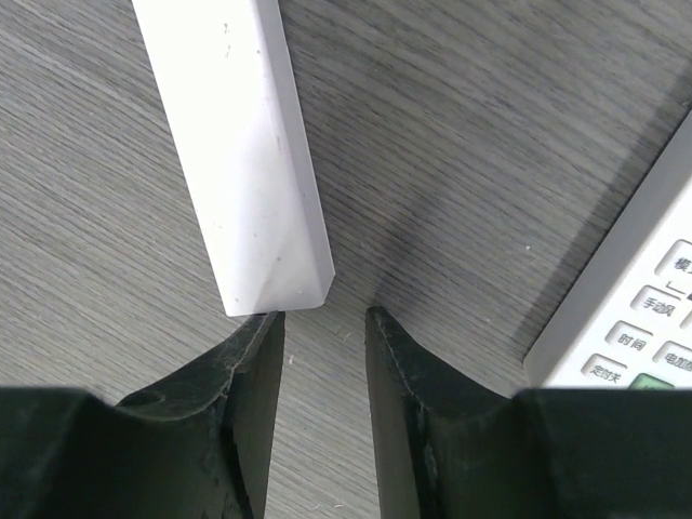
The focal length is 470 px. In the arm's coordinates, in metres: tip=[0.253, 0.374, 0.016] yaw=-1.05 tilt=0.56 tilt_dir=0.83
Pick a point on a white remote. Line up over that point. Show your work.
White remote: at (681, 285)
Where the gripper would land: (325, 307)
Offset right in the picture ≈ 0.092 m
Offset up in the picture ≈ 0.023 m
Picture right, in the arm's axes = (cos(yaw), sin(yaw)) = (cos(-1.05), sin(-1.05)) = (0.498, -0.867)
Picture up, in the arm's axes = (-sin(yaw), cos(yaw)) = (0.867, 0.498)
Move = offset right × picture right + offset up × picture up = 0.092 × (0.498, -0.867) + 0.023 × (0.867, 0.498) = (0.066, -0.068) m
Goal = tip + move = (0.253, 0.374) + (0.066, -0.068) = (0.319, 0.306) m
Length of the move = √(0.066² + (-0.068)²) = 0.095 m
Lined up before moving (within 0.02 m)? 0.095 ≥ 0.02, so no
